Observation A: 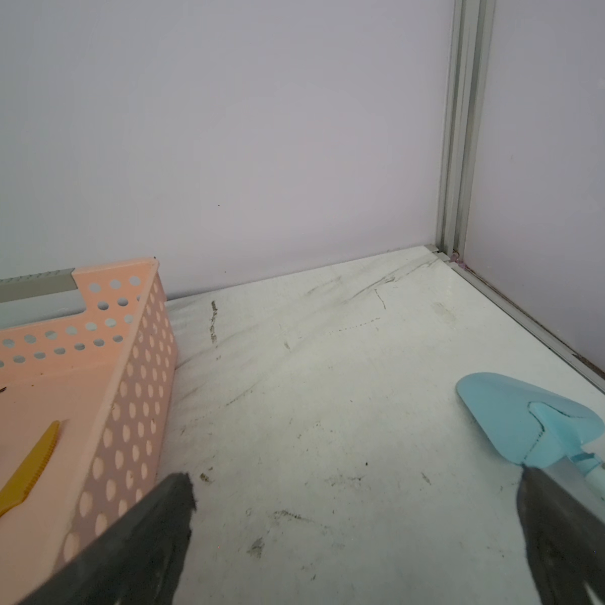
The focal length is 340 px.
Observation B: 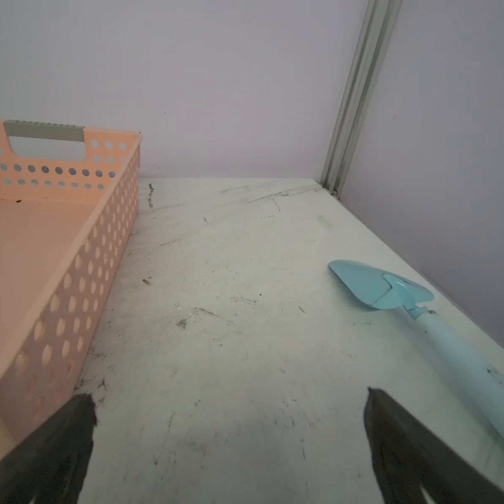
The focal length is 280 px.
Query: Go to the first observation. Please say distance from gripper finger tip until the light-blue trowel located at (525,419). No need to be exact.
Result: 163 mm
